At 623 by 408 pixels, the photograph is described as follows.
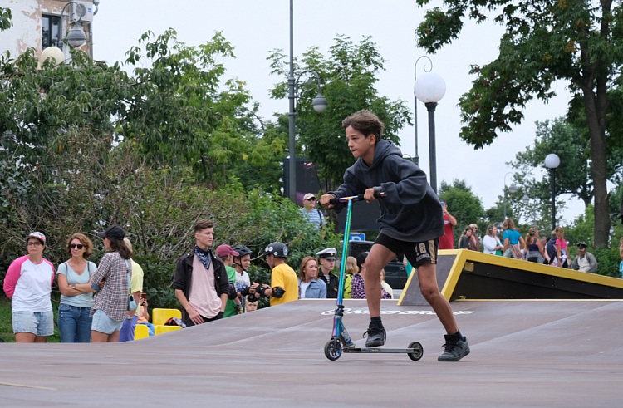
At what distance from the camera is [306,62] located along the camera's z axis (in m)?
35.0

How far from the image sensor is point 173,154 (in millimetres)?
19500

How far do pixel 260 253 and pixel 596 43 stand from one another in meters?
13.6

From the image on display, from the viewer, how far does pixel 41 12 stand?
38031 millimetres

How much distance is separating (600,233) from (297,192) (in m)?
18.2

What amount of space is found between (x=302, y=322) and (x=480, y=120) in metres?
19.3

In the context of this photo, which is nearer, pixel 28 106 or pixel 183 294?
pixel 183 294

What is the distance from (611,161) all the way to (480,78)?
44.4 m

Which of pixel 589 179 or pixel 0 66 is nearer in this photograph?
pixel 0 66

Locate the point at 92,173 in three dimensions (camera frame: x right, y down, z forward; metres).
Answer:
(-3.90, -0.55, 13.89)

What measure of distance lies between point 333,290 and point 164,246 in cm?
320

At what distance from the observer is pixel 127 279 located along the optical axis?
27.1 feet

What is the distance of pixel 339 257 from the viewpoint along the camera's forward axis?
1688 cm

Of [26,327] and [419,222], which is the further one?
[26,327]

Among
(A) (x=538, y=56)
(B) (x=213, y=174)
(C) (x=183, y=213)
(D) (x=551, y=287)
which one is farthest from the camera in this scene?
(B) (x=213, y=174)

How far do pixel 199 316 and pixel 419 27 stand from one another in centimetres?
1953

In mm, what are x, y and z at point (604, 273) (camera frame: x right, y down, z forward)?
(8546, 2037, 22766)

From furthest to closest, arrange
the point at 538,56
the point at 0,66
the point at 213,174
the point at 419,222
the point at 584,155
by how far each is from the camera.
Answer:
1. the point at 213,174
2. the point at 584,155
3. the point at 538,56
4. the point at 0,66
5. the point at 419,222

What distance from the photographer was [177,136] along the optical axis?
63.4 ft

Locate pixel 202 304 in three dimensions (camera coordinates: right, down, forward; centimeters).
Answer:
(-124, 114, 884)

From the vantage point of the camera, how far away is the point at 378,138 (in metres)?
5.45

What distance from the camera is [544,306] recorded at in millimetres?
8297

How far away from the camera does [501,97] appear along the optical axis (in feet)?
85.7
